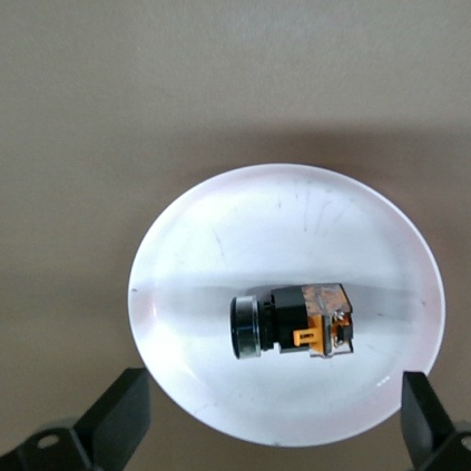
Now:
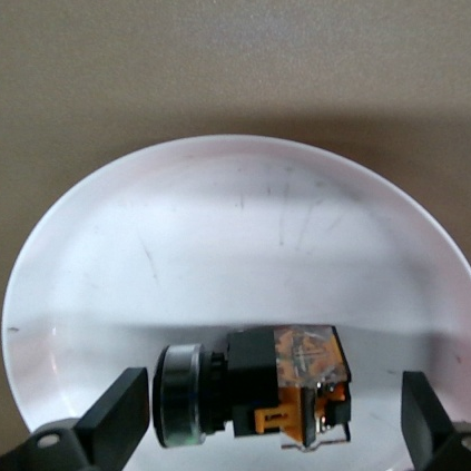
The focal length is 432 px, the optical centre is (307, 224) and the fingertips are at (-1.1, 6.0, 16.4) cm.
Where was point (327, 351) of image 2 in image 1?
[337, 297]
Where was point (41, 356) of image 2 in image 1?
[148, 308]
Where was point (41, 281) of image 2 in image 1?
[149, 259]
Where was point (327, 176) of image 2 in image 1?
[334, 185]
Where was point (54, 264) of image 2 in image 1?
[157, 249]
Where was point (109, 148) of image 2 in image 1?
[192, 171]
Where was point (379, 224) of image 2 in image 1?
[367, 216]
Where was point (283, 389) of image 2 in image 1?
[310, 318]
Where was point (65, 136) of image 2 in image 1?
[164, 165]
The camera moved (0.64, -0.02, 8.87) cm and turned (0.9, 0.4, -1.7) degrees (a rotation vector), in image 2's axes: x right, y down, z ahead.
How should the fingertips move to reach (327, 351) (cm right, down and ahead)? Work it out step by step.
Match in image 1: (337, 297)
Lens distortion: small
Without the rotation = (337, 297) rotated by (-0.9, -0.4, 1.7) degrees = (332, 305)
Parallax in y = 305 − 351 = -46 px
Pixels from centre = 305 − 224 = 81 px
Depth = (focal length × move down − pixels from centre × move ahead) / parallax = (432 × (-0.02) − 81 × 8.87) / (-46) = (-8.64 − 718.47) / (-46) = -727.11 / (-46) = 15.8 cm
Right of the camera = (x − centre x) × depth / focal length = (327 − 307) × 15.8 / 432 = 0.7 cm
Down from the camera = (y − centre y) × depth / focal length = (351 − 224) × 15.8 / 432 = 4.6 cm
Offset = (right, down, depth) − fingertips = (0.7, 4.6, 15.8) − (-1.1, 6.0, 16.4) = (1.8, -1.4, -0.6) cm
Between the fingers? maybe
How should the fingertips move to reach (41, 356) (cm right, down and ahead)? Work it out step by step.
Match in image 1: (148, 308)
Lens distortion: small
Without the rotation = (148, 308) rotated by (-0.9, -0.4, 1.7) degrees = (142, 310)
Parallax in x = 142 − 41 = 101 px
Pixels from centre = 142 − 307 = -165 px
Depth = (focal length × move right − pixels from centre × move ahead) / parallax = (432 × 0.64 − (-165) × 8.87) / 101 = (276.48 − (-1463.55)) / 101 = 1740.03 / 101 = 17.2 cm
Right of the camera = (x − centre x) × depth / focal length = (41 − 307) × 17.2 / 432 = -10.6 cm
Down from the camera = (y − centre y) × depth / focal length = (356 − 224) × 17.2 / 432 = 5.3 cm
Offset = (right, down, depth) − fingertips = (-10.6, 5.3, 17.2) − (-1.1, 6.0, 16.4) = (-9.5, -0.7, 0.8) cm
Between the fingers? no
